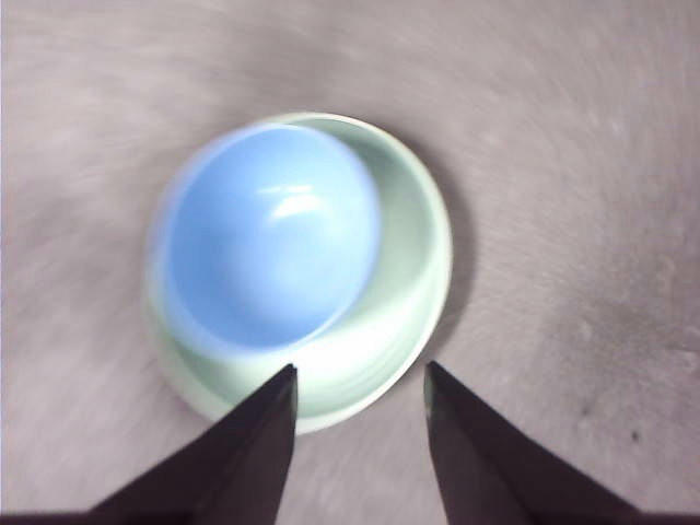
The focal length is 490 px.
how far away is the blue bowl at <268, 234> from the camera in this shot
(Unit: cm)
32.3 cm

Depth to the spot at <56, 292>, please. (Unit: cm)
39.0 cm

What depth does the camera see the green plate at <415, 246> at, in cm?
29.2 cm

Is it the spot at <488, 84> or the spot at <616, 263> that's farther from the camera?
The spot at <488, 84>

